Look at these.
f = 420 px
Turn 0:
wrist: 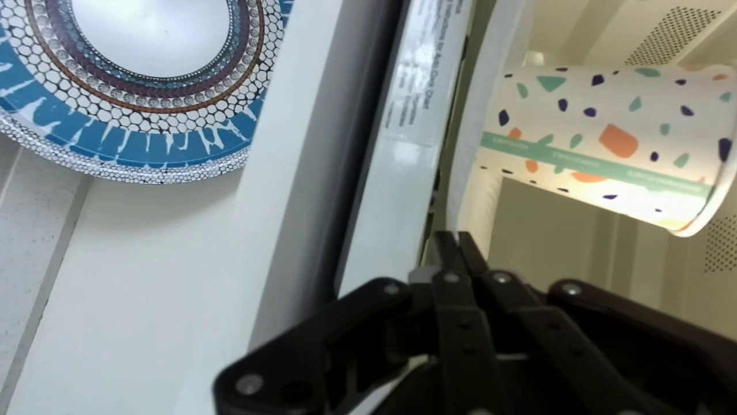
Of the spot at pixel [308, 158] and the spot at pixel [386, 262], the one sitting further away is the spot at pixel [386, 262].
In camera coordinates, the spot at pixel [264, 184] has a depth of 14.7 cm.
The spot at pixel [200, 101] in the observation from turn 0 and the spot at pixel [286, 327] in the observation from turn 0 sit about 43.6 cm from each other.
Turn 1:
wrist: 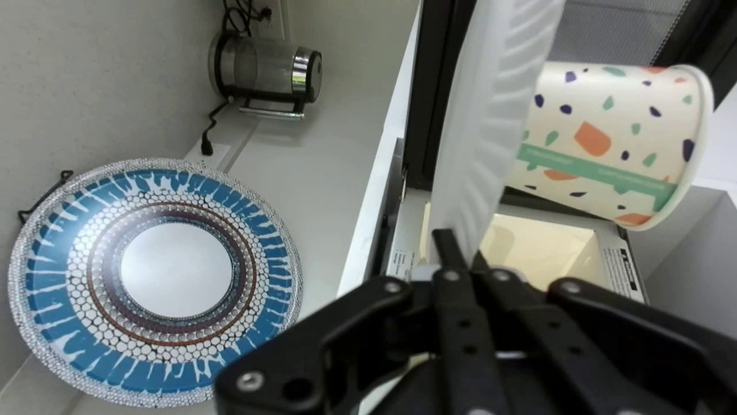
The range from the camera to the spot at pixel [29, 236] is 60.3 cm.
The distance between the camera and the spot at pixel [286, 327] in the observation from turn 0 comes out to 17.1 cm.
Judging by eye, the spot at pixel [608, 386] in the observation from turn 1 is 7.5 cm from the camera.
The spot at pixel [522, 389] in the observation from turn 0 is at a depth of 8.6 cm.
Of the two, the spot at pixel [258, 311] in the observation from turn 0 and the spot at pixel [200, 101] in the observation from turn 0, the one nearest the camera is the spot at pixel [258, 311] in the observation from turn 0.
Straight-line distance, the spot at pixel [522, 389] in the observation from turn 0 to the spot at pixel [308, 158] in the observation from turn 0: 10.5 cm.
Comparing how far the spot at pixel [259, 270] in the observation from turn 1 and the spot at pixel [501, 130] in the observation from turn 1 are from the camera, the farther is the spot at pixel [259, 270] in the observation from turn 1.
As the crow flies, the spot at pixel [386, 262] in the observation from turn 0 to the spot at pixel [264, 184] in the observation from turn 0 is 6.4 cm.
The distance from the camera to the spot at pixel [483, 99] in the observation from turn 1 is 14.4 cm.
